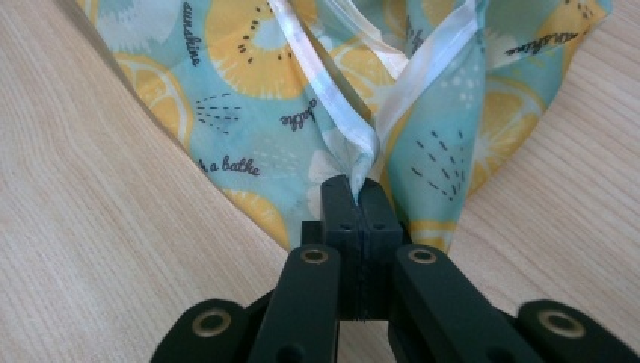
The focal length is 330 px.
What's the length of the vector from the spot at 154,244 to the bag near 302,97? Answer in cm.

7.4 centimetres

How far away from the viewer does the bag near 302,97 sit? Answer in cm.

12.2 centimetres

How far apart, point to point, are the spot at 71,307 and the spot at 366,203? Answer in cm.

10.2 centimetres

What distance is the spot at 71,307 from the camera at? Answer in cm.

10.7 centimetres

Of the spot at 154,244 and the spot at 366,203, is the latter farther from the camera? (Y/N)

N

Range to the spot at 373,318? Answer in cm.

7.9 centimetres

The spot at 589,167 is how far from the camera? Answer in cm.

11.9 centimetres

